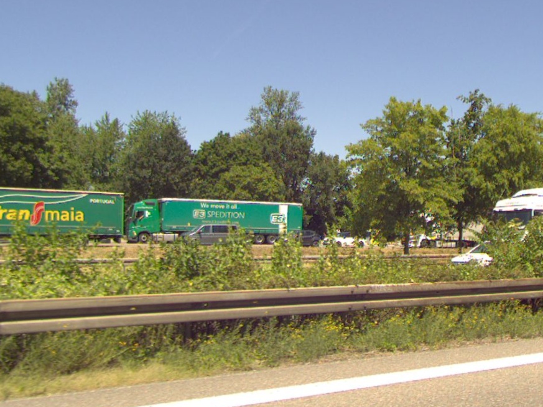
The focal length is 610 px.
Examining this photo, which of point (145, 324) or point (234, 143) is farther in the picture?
point (234, 143)

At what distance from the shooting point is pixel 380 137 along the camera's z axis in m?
43.7

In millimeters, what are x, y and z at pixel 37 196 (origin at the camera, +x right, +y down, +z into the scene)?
(-16582, -446, 45024)

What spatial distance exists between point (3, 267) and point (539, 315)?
22.4ft

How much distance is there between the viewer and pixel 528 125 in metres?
39.1

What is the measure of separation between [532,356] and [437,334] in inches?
48.2

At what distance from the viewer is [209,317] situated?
7161mm

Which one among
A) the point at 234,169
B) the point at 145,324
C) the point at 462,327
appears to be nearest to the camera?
the point at 145,324

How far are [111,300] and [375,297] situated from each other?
10.5 ft

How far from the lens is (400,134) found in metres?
37.0

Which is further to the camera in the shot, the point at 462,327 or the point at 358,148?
the point at 358,148

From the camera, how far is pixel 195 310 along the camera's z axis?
6485 millimetres

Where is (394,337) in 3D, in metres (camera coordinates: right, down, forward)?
(1.48, 1.54, 7.21)

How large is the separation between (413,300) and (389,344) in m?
0.86

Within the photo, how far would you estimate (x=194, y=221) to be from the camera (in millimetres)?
57147

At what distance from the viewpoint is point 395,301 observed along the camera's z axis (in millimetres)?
7585

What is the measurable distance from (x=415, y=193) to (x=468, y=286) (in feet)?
95.9

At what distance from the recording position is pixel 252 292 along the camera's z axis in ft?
22.0

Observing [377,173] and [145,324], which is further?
[377,173]

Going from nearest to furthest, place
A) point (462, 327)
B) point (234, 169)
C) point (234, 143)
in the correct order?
1. point (462, 327)
2. point (234, 169)
3. point (234, 143)

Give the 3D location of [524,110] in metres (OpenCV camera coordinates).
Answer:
(17.31, -6.11, 40.77)

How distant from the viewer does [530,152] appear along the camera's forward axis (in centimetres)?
3901

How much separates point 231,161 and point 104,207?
877 inches
